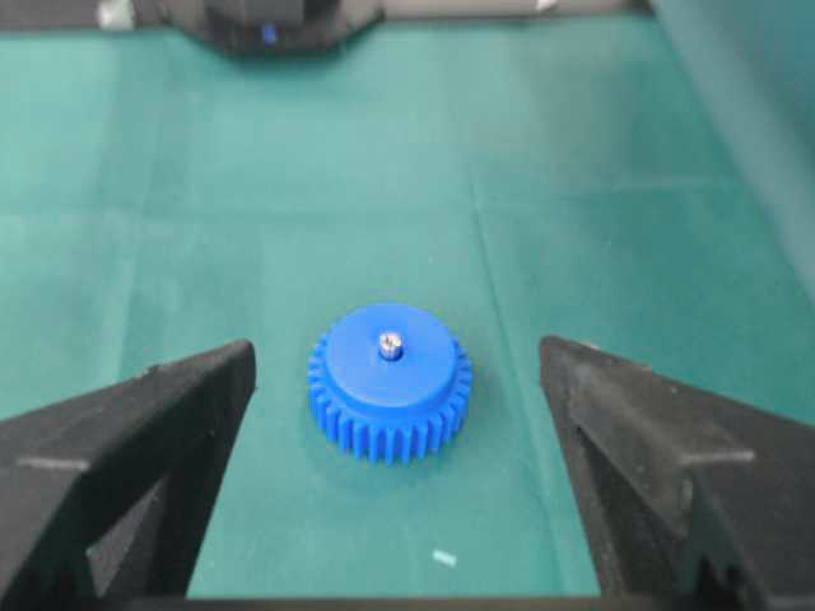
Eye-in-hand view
Camera distance of the gear in mm? Answer in JSON. Answer: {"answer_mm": 433}
the gear broader than 50 mm
Answer in JSON. Answer: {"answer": true}
